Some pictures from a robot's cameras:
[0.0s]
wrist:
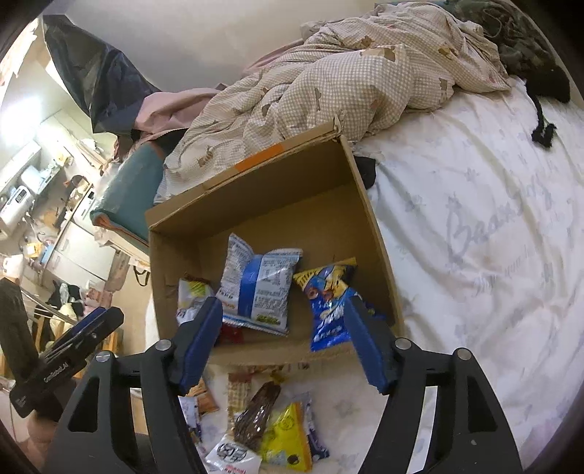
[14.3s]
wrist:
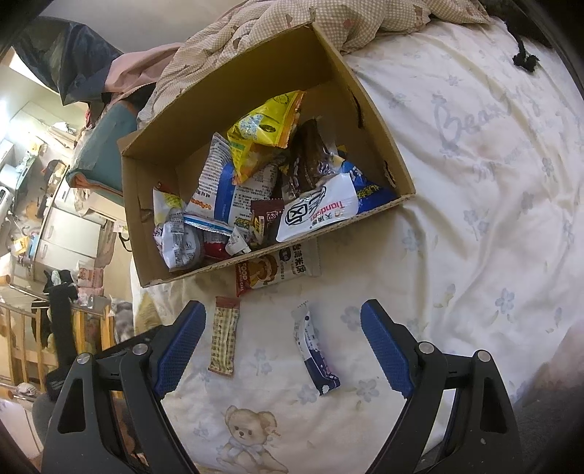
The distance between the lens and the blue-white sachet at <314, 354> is 18.2 centimeters.
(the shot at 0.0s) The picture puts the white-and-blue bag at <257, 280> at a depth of 24.9 centimeters.
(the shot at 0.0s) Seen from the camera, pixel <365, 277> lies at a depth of 24.3 centimeters.
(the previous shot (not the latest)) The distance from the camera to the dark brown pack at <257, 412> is 19.9 centimeters.
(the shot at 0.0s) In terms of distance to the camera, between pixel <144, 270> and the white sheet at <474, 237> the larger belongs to pixel <144, 270>.
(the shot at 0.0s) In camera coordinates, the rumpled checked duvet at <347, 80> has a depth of 29.6 centimeters.
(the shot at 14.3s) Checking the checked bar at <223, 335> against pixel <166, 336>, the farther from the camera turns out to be the checked bar at <223, 335>.
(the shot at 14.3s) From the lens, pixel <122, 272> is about 144.6 centimeters away.
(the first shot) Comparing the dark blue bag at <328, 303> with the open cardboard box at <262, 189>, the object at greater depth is the open cardboard box.
